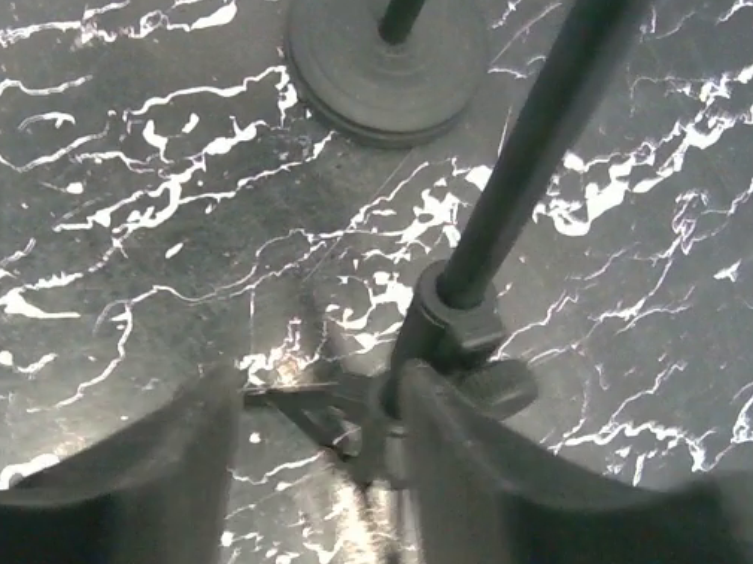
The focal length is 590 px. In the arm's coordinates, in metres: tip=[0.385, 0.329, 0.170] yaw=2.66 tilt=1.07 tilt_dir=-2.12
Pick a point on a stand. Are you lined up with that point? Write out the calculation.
Stand: pixel (386, 69)
Where the gripper would land if lowered straight down: (289, 394)
Error right in the picture ≈ 0.048 m
Error up in the picture ≈ 0.169 m
Picture right, in the arm's axes = (cos(yaw), sin(yaw)) = (cos(2.66), sin(2.66)) = (-0.886, 0.463)
Picture up, in the arm's axes = (-sin(yaw), cos(yaw)) = (-0.463, -0.886)
Move = error right * picture right + error up * picture up = 0.048 * (-0.886, 0.463) + 0.169 * (-0.463, -0.886) = (-0.121, -0.128) m
New position = tip + move = (0.385, 0.329) + (-0.121, -0.128) = (0.264, 0.201) m
Distance to move = sqrt((-0.121)^2 + (-0.128)^2) = 0.176 m
Lined up (within 0.02 m)? 0.176 >= 0.02, so no
